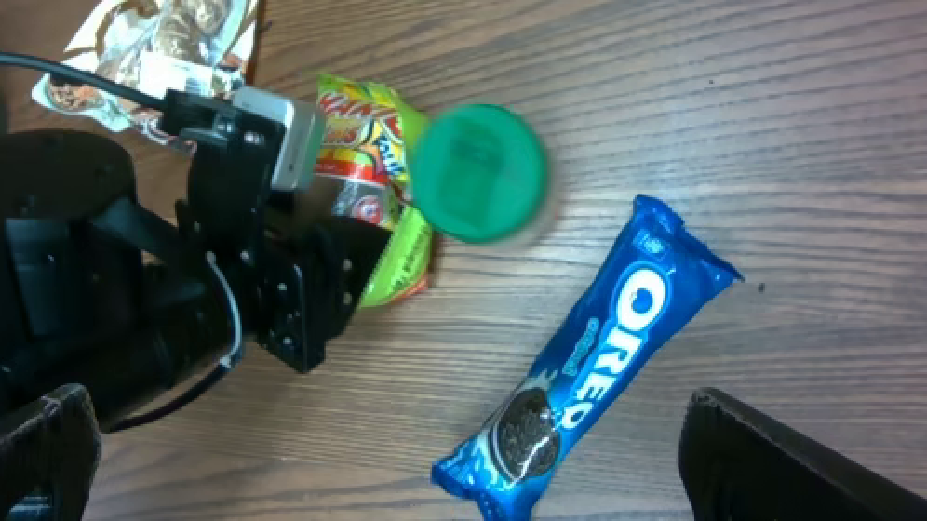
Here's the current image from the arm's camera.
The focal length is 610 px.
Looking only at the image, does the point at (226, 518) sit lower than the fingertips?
yes
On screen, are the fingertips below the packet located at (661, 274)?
yes
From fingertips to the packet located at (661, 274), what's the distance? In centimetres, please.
23.5
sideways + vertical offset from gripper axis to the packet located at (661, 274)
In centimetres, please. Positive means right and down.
[13.1, 8.2]
